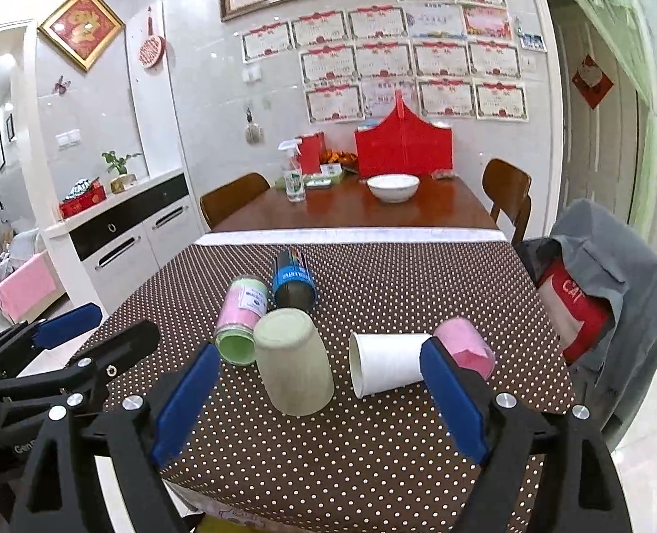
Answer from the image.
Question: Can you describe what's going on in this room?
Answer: Two robot grippers with blue pads reach towards a covered table where several cups and containers are lying on their sides. Behind it is a wooden table with a bowl, a spray bottle and a red bag-like item, with chairs on either side. Rows of certificates hang on the wall beyond.

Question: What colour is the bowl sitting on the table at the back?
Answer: White

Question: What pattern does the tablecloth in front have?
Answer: It is covered in small white polka dots on a dark brown background.

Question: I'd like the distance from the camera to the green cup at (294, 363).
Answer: 0.264 m.

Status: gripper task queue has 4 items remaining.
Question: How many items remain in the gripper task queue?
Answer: There are 4 items remaining in the queue.

